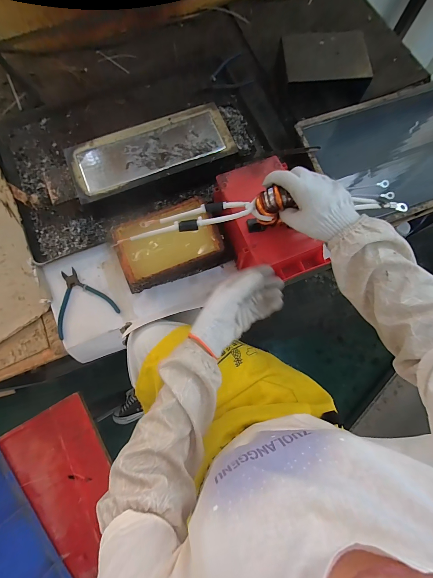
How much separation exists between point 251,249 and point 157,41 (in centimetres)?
73.2

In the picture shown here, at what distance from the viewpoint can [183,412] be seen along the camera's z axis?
1.178ft

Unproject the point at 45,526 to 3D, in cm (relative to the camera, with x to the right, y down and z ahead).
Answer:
(-34.0, 47.1, 53.7)

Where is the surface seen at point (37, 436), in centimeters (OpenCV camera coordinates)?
(-38.6, 31.9, 58.4)

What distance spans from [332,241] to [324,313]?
110.4cm

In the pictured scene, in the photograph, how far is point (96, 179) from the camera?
1.819ft

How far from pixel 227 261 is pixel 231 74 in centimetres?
50.8

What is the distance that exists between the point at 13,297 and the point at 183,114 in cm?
55.4

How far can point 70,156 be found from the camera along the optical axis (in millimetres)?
563

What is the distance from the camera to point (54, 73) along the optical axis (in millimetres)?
731

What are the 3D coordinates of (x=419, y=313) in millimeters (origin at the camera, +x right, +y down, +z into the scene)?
(247, 30, 329)

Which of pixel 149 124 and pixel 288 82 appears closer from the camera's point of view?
pixel 149 124

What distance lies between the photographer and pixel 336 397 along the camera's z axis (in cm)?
130.3

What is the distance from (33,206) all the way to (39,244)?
8.2 cm

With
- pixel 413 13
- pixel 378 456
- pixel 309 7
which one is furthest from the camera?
pixel 413 13

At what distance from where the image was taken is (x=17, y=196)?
59.1 cm

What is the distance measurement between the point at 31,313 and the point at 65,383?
82.9cm

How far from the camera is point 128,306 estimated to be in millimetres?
571

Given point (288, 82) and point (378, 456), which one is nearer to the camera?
point (378, 456)

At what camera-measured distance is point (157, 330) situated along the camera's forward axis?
1.702ft

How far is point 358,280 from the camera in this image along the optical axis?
1.225 feet

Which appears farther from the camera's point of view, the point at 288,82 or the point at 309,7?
the point at 309,7

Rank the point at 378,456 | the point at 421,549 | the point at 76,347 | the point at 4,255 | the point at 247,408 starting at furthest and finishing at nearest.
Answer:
the point at 4,255, the point at 76,347, the point at 247,408, the point at 378,456, the point at 421,549
